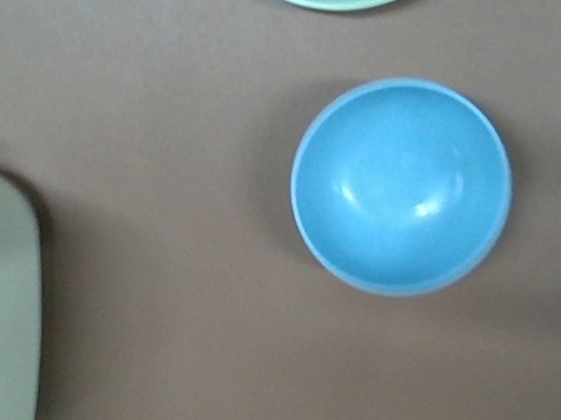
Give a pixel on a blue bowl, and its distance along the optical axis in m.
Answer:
x=399, y=186, 0.440 meters
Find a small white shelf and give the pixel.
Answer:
Not in frame
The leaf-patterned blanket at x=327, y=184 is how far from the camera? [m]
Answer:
No leaf-patterned blanket visible
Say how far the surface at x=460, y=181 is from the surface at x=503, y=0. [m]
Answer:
0.117
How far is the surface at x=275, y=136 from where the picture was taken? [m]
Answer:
0.461
